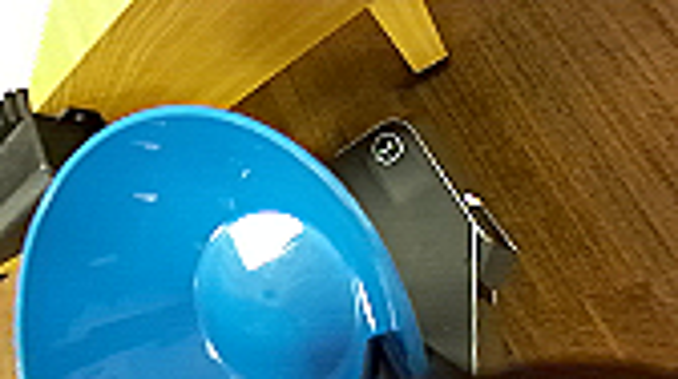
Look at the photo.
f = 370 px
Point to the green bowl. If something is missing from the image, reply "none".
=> none
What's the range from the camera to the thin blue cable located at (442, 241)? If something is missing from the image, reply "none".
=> none
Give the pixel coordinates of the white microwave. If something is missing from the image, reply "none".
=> none
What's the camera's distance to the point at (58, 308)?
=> 0.168 metres
